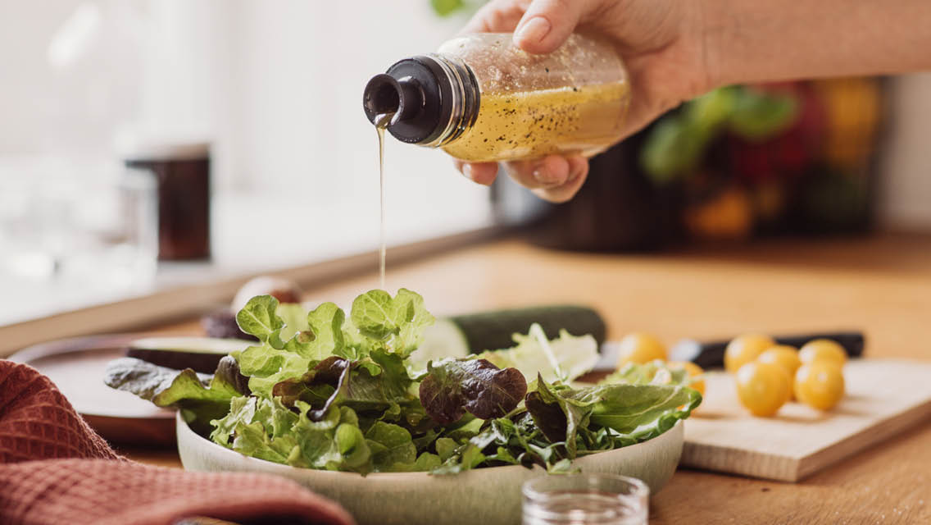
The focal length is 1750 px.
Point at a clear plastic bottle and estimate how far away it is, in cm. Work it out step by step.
Pixel: (505, 99)
Endpoints: (363, 101), (629, 97)
Span in pixels = sqrt((629 - 363)^2 + (101 - 97)^2) = 266 px
True span ≈ 13.4 cm
Distance = focal length * true span / span in pixels = 1750 * 13.4 / 266 = 88.2 cm
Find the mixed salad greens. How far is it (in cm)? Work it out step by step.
Pixel: (409, 396)
Endpoints: (106, 377), (692, 406)
Span in pixels = sqrt((692 - 106)^2 + (406 - 377)^2) = 587 px
True span ≈ 26.4 cm
Distance = focal length * true span / span in pixels = 1750 * 26.4 / 587 = 78.7 cm
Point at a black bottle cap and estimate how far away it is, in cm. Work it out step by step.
Pixel: (411, 99)
Endpoints: (366, 85), (451, 111)
Span in pixels = sqrt((451 - 366)^2 + (111 - 85)^2) = 89 px
True span ≈ 4.3 cm
Distance = focal length * true span / span in pixels = 1750 * 4.3 / 89 = 84.6 cm
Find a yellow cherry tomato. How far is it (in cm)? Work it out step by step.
Pixel: (783, 360)
Endpoints: (773, 347), (792, 399)
Span in pixels = sqrt((792 - 773)^2 + (399 - 347)^2) = 55 px
True span ≈ 3.2 cm
Distance = focal length * true span / span in pixels = 1750 * 3.2 / 55 = 101.8 cm
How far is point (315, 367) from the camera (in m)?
0.78
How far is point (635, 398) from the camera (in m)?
0.81
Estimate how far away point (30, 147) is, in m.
1.35
